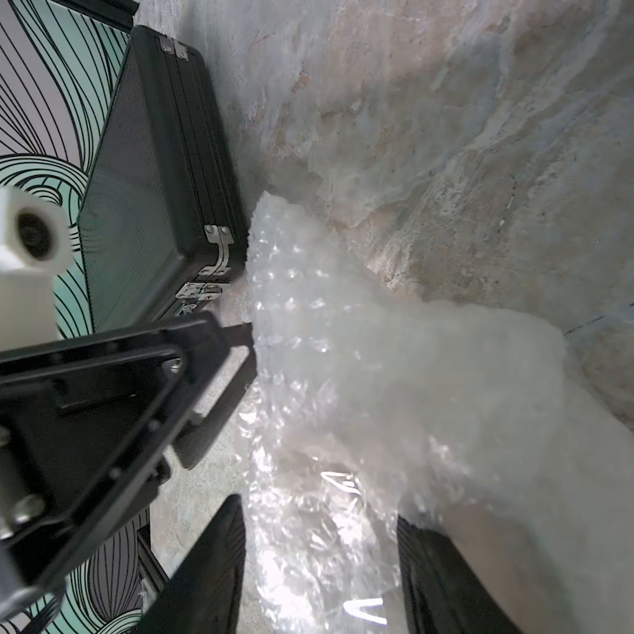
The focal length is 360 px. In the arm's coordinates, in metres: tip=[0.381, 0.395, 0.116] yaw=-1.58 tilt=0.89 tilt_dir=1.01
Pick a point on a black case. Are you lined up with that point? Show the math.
Black case: pixel (161, 216)
Where the gripper would land if lowered straight down: (353, 496)
Offset right in the picture ≈ -0.222 m
Offset up in the picture ≈ 0.112 m
Picture right, in the arm's axes = (cos(yaw), sin(yaw)) = (cos(-1.58), sin(-1.58)) = (-0.009, -1.000)
Picture up, in the arm's axes = (-sin(yaw), cos(yaw)) = (1.000, -0.009)
Move = offset right × picture right + offset up × picture up = -0.222 × (-0.009, -1.000) + 0.112 × (1.000, -0.009) = (0.114, 0.221) m
Target = tip + move = (0.381, 0.395) + (0.114, 0.221) = (0.495, 0.616) m
Length of the move = √(0.114² + 0.221²) = 0.249 m
Lined up (within 0.02 m)? 0.249 ≥ 0.02, so no
